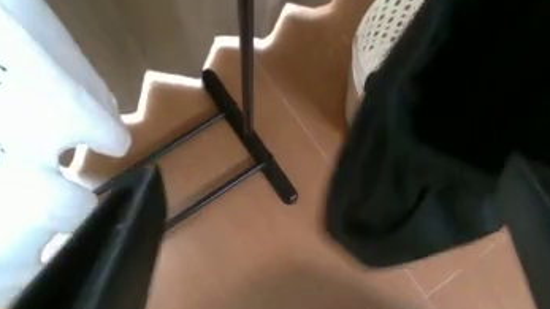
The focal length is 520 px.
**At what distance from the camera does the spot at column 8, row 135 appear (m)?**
0.70

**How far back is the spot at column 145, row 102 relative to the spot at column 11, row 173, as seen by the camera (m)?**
0.72

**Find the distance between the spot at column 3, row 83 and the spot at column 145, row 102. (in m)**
0.71

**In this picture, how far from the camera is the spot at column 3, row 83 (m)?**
0.67

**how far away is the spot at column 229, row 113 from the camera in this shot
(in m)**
1.35

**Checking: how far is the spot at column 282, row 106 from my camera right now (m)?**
1.41

